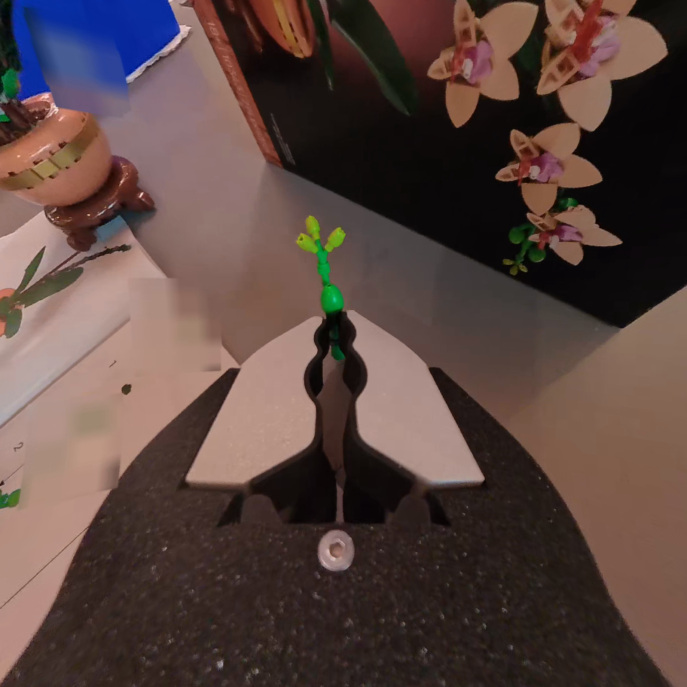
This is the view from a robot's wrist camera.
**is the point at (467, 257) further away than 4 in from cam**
Yes.

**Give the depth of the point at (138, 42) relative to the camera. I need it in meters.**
Somewhere near 0.355 m.

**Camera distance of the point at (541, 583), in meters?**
The point at (541, 583) sits about 0.047 m away.

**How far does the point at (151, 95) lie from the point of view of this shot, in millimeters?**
I'd estimate 336 mm.

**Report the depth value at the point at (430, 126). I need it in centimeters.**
12.1 cm or so.

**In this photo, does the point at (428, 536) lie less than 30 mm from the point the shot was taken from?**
No.

